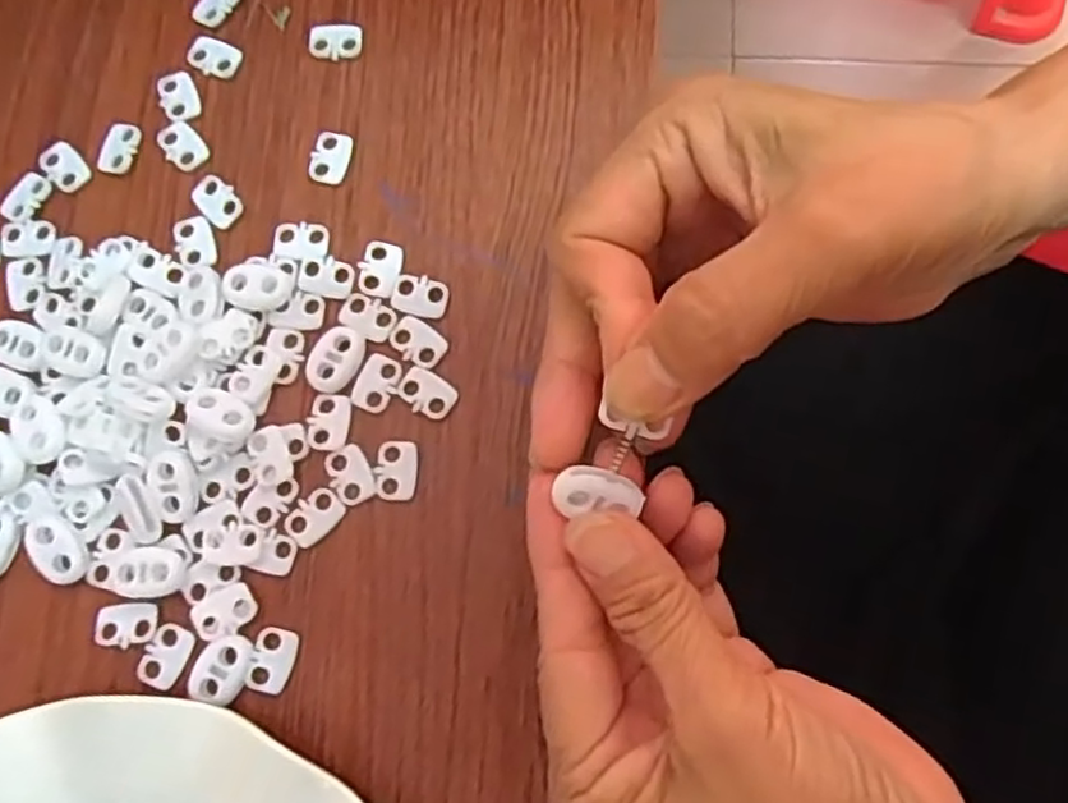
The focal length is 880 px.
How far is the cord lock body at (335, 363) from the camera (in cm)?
28.7
